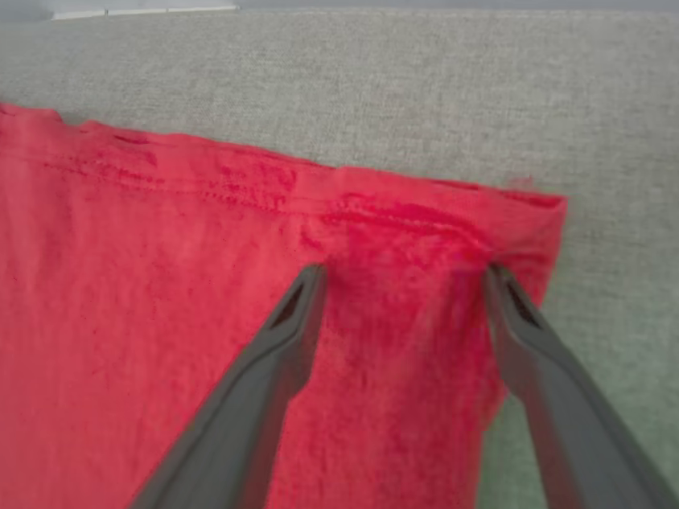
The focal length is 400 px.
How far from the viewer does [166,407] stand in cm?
12.8

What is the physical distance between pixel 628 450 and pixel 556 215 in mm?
67

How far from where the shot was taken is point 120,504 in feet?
0.41

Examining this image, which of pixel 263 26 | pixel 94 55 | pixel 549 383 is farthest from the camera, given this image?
pixel 94 55

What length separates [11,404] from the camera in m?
0.15

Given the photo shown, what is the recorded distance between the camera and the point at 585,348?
96 mm

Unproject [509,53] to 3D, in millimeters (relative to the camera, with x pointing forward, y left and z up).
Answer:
(127, -58, 70)

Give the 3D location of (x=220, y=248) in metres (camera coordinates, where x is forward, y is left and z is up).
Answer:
(0.136, 0.039, 0.002)

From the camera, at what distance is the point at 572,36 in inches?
4.81

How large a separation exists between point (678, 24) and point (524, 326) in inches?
4.83

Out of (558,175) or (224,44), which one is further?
(224,44)

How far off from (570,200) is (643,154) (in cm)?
2.7

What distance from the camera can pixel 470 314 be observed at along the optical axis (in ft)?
0.35

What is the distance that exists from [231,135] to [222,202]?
2.8 centimetres

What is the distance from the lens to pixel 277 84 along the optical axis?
154mm

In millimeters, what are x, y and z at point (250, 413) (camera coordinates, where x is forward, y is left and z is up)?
(70, 15, -27)

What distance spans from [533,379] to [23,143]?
0.21 metres

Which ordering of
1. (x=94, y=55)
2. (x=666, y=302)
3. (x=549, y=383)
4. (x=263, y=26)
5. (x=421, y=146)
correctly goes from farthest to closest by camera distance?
1. (x=94, y=55)
2. (x=263, y=26)
3. (x=421, y=146)
4. (x=666, y=302)
5. (x=549, y=383)

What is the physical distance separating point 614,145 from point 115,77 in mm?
198

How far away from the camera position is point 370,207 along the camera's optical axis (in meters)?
0.12

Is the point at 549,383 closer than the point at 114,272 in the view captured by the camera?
Yes

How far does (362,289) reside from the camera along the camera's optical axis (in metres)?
0.12
